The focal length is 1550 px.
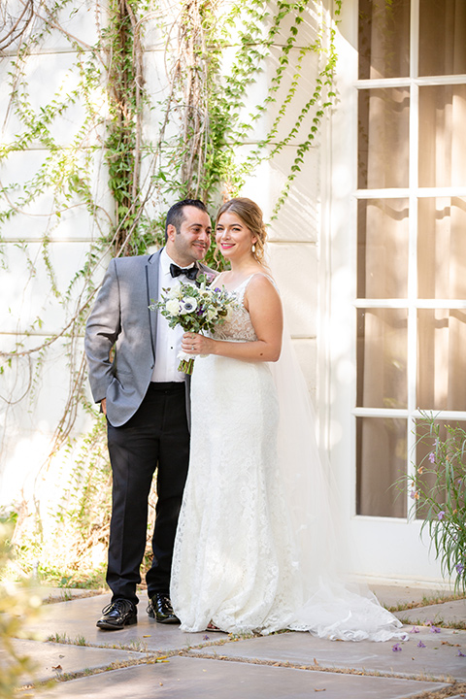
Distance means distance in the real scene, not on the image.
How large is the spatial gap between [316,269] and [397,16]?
1426 mm

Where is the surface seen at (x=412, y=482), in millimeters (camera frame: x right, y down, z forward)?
(942, 702, 8161)

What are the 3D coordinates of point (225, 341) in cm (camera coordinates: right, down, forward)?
(-3, -4, 667)

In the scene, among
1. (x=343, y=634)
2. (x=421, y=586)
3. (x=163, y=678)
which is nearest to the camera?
(x=163, y=678)

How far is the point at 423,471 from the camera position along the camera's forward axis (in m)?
7.96

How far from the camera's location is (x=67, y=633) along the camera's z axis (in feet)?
20.8

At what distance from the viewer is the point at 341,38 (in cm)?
847

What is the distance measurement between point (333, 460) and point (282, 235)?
4.13 feet

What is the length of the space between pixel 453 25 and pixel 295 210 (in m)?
1.28

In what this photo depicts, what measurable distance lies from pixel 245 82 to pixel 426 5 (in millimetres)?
1045

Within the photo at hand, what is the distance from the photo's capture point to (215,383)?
6.74 meters

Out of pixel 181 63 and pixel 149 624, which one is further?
pixel 181 63

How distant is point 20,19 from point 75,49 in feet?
1.46

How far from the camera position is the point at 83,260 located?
8.92 meters

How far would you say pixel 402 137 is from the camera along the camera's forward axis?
27.3ft

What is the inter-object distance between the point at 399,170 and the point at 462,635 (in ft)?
9.92

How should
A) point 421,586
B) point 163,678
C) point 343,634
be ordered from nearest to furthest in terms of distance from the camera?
point 163,678 → point 343,634 → point 421,586

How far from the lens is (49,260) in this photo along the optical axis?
9.05 metres

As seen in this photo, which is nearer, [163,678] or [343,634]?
[163,678]

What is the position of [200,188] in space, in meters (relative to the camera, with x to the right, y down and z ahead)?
(-0.18, -0.88, 8.48)

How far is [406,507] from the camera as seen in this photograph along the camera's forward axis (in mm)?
8258

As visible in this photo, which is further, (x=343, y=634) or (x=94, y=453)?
(x=94, y=453)

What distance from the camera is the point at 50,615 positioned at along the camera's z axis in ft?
22.6
